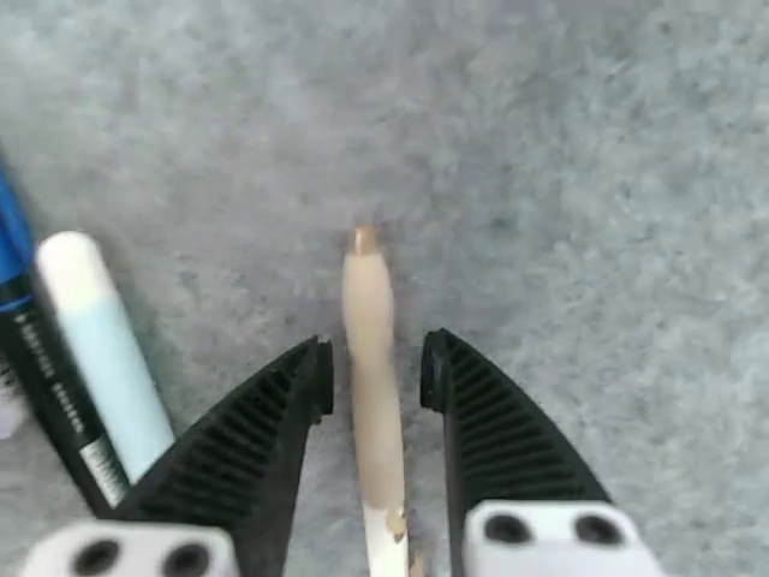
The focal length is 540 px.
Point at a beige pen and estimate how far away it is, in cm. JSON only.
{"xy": [367, 291], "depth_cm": 11.5}
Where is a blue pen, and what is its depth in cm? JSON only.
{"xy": [41, 363], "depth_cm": 11.4}
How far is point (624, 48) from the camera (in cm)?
10.5
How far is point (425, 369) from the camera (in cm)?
12.2
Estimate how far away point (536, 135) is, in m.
0.110
